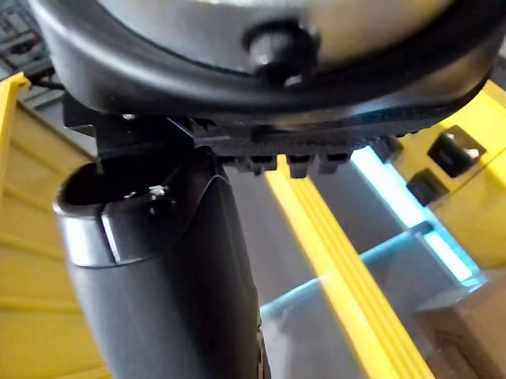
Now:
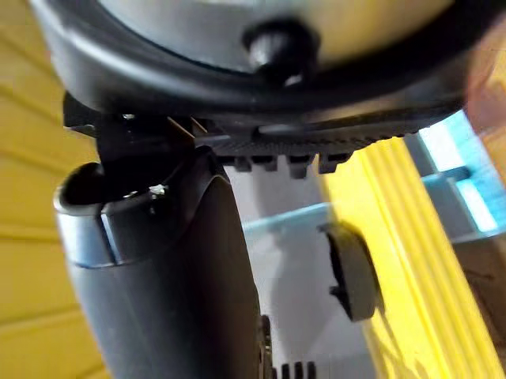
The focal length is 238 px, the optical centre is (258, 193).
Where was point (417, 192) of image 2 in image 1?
[367, 283]
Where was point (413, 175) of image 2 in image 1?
[362, 273]
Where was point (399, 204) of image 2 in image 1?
[359, 292]
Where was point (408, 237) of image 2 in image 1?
[369, 311]
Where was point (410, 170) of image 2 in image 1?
[359, 270]
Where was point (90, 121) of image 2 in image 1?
on the gripper
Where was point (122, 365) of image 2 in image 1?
on the gripper
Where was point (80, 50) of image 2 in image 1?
on the gripper
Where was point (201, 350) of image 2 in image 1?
on the gripper
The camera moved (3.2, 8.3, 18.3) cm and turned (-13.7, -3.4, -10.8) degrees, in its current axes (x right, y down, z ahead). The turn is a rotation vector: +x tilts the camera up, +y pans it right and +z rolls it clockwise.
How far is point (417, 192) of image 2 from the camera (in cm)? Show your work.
Same point in image 1: (367, 283)
Lens distortion: small
Corrected for the turn = (367, 283) rotated by (13.7, 3.4, 10.8) degrees = (363, 243)
Shift in x = 363 - 417 = -54 px
Pixels from centre = 363 - 258 = 105 px
Depth = (focal length × move right - pixels from centre × move ahead) / shift = (238 × 3.2 - 105 × 18.3) / (-54) = (761.6 - 1921.5) / (-54) = -1159.9 / (-54) = 21.5 cm
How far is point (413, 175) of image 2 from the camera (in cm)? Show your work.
Same point in image 1: (362, 273)
Lens distortion: small
Corrected for the turn = (362, 273) rotated by (13.7, 3.4, 10.8) degrees = (361, 233)
Shift in y = 233 - 175 = 58 px
Pixels from centre = 233 - 193 = 40 px
Depth = (focal length × move down - pixels from centre × move ahead) / shift = (238 × 8.3 - 40 × 18.3) / 58 = (1975.4 - 732) / 58 = 1243.4 / 58 = 21.4 cm
